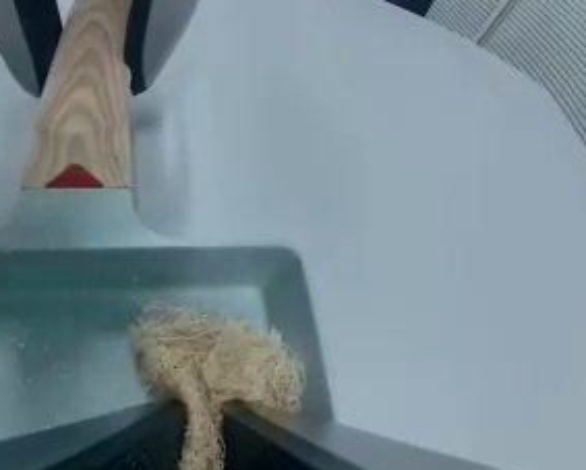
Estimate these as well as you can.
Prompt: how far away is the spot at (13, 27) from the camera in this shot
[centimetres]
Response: Approx. 7.6 centimetres

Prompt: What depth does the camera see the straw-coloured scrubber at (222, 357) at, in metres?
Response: Approx. 0.105 metres

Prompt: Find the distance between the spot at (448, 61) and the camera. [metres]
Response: Approx. 0.364 metres

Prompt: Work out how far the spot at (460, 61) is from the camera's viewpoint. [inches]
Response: Approx. 15.2 inches

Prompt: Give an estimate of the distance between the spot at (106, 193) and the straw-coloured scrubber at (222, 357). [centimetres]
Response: Approx. 7.1 centimetres

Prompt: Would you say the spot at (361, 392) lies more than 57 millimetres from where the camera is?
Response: Yes

